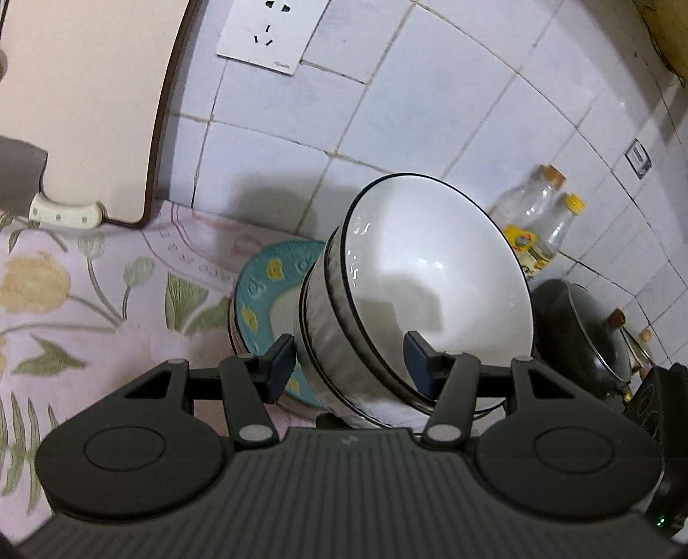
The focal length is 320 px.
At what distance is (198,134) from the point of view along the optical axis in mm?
312

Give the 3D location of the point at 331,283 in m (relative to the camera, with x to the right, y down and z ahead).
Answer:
(-0.006, 0.006, 0.123)

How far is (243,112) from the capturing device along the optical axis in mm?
303

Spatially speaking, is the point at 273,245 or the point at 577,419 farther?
the point at 273,245

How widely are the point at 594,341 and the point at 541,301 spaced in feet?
0.635

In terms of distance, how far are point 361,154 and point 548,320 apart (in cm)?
47.5

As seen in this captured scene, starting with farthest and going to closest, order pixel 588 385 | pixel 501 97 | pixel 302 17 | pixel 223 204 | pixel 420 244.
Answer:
pixel 588 385, pixel 223 204, pixel 501 97, pixel 302 17, pixel 420 244

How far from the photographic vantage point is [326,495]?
0.045m

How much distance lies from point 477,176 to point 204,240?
1.186 ft

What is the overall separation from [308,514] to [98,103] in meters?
0.360

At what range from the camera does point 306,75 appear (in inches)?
11.19

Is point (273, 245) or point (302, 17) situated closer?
point (302, 17)

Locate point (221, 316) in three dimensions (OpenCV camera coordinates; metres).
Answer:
(-0.124, 0.049, 0.299)

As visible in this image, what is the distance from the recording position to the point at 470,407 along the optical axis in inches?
2.73

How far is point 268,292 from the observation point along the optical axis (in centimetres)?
31.4

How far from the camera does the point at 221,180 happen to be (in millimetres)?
361

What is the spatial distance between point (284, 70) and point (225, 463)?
322mm

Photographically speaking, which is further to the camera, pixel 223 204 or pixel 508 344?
pixel 223 204

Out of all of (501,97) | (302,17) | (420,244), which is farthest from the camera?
(501,97)

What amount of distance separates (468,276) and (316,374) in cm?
10.2

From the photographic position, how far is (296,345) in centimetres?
14.0

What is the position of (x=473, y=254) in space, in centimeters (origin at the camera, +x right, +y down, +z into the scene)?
(7.2, -0.7, 17.3)

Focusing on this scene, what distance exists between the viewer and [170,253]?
31.5 centimetres
